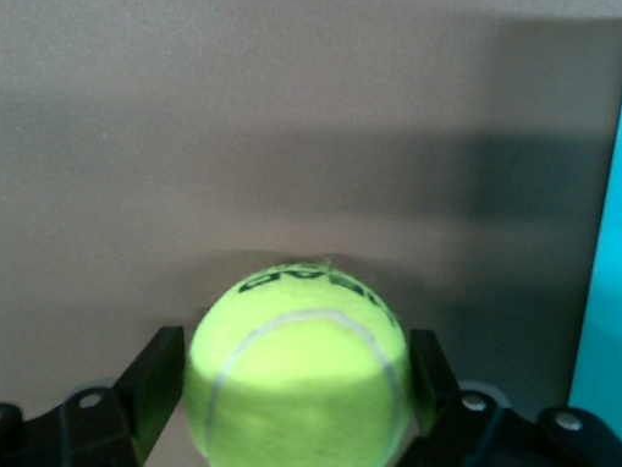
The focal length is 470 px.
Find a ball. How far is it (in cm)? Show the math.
Location: (300, 363)
Endpoints: (186, 364), (409, 364)
Apparent size = 409 − 186 = 223 px
Physical size ≈ 6.3 cm
Distance = focal length × physical size ÷ apparent size = 470 × 6.3 ÷ 223 = 13.3 cm
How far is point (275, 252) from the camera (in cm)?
16.3
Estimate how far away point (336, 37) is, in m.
0.152
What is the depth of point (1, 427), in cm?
10.0
